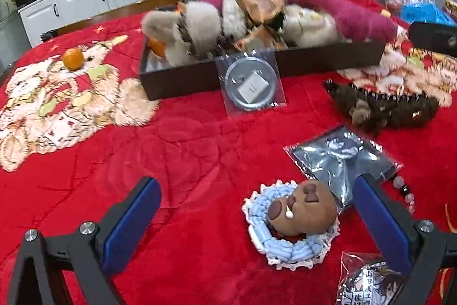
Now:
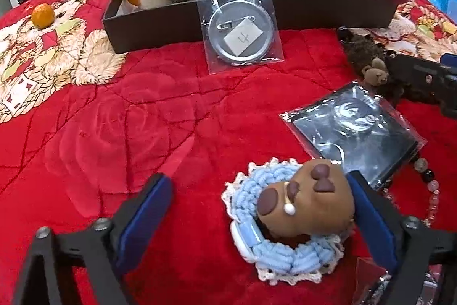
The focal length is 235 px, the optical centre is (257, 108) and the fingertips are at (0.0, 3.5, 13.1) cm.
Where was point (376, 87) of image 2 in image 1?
[362, 123]
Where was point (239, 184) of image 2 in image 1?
[254, 199]
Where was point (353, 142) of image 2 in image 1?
[339, 167]
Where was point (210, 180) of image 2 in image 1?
[232, 197]
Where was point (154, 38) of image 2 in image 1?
[181, 88]
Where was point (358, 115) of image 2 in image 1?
[343, 147]
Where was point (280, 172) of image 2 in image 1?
[283, 190]
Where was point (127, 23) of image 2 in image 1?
[160, 76]
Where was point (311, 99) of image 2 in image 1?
[308, 135]
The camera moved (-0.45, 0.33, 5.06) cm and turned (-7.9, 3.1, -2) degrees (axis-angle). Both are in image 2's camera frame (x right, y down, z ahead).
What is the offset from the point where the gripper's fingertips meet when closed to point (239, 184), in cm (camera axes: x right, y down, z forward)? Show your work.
Match in image 1: (254, 199)
Lens distortion: too large to triangulate
Estimated depth ~ 11.2 cm
Right of the camera = (x - centre x) * depth / focal length = (239 - 257) * 11.2 / 235 = -0.9 cm
Down from the camera = (y - centre y) * depth / focal length = (184 - 108) * 11.2 / 235 = 3.6 cm
Offset = (right, down, depth) - fingertips = (-0.9, 3.6, 11.2) - (0.0, 3.5, 13.1) = (-0.9, 0.1, -1.9) cm
Would the fingertips close on that exact spot? yes
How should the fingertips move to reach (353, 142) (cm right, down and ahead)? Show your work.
Match in image 1: (339, 167)
Lens distortion: small
Corrected for the turn = (339, 167) rotated by (7.9, -3.1, 2) degrees = (322, 135)
Disparity in x = 322 - 353 = -31 px
Pixels from centre = 322 - 257 = 65 px
Depth = (focal length * move right - pixels from centre * move ahead) / disparity = (235 * (-0.45) - 65 * 5.06) / (-31) = (-105.75 - 328.9) / (-31) = -434.65 / (-31) = 14.0 cm
Right of the camera ~ 6.1 cm
Down from the camera ~ 2.1 cm
Offset = (right, down, depth) - fingertips = (6.1, 2.1, 14.0) - (0.0, 3.5, 13.1) = (6.1, -1.4, 0.9) cm
Would the fingertips close on that exact spot? no
